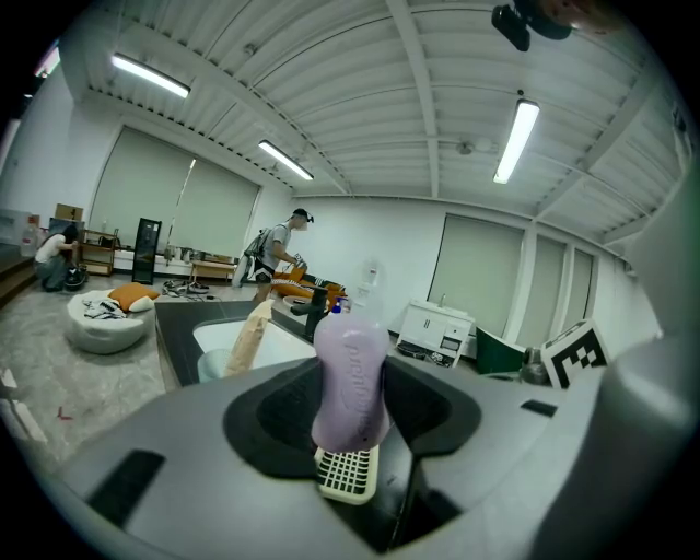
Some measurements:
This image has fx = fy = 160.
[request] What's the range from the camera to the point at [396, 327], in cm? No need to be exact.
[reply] Close to 290 cm.
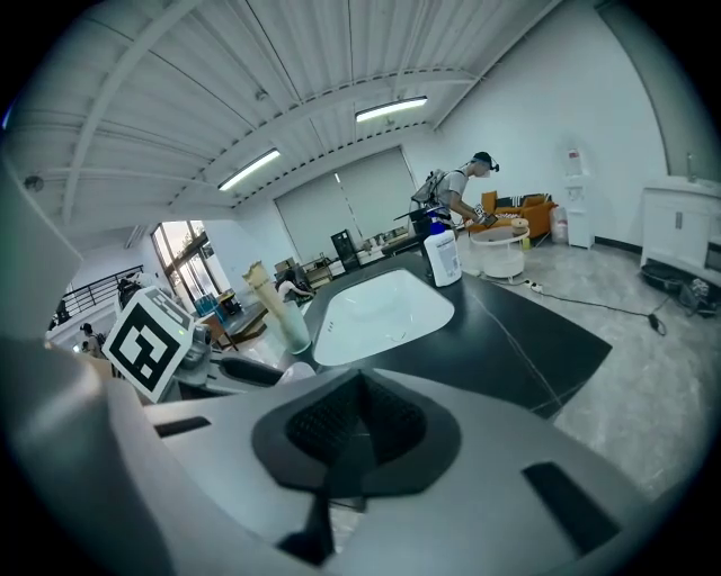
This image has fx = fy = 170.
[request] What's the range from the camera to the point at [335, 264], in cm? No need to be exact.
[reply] Close to 387 cm.
